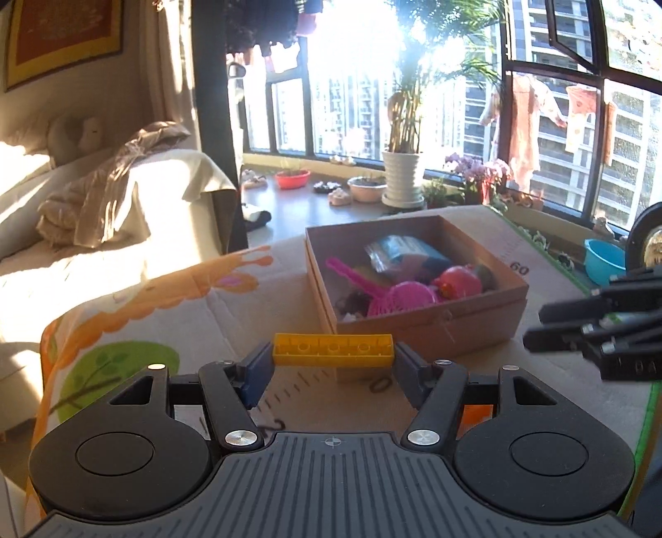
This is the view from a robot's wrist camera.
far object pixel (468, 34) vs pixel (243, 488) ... pixel (468, 34)
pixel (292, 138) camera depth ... 339 cm
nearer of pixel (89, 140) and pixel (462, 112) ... pixel (89, 140)
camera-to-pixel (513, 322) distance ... 27 cm
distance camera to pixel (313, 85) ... 286 cm
